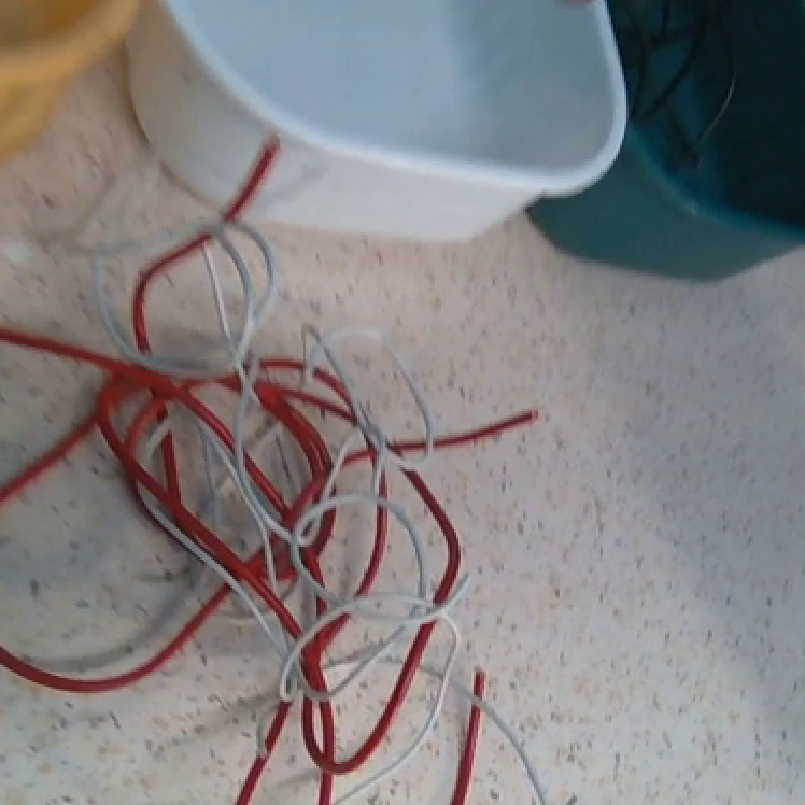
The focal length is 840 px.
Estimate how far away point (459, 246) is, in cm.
32.4
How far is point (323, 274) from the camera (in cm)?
28.6
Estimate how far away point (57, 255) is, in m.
0.238
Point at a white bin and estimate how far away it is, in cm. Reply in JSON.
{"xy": [433, 106], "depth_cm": 32.6}
